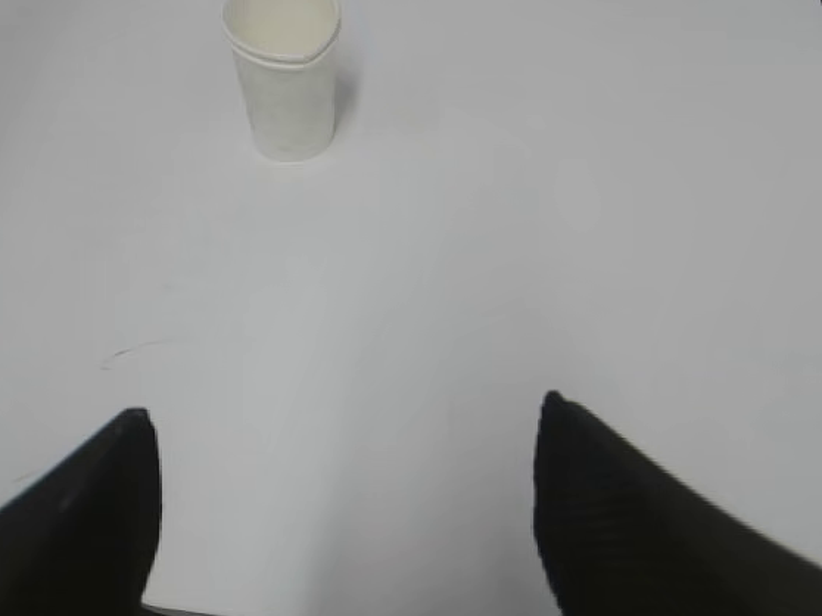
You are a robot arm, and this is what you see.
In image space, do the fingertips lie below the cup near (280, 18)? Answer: yes
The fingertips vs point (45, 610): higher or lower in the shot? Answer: higher
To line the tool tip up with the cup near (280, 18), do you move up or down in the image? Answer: up
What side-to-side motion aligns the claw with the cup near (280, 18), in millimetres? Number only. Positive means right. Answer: -33
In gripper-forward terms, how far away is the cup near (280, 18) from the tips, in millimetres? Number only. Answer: 370
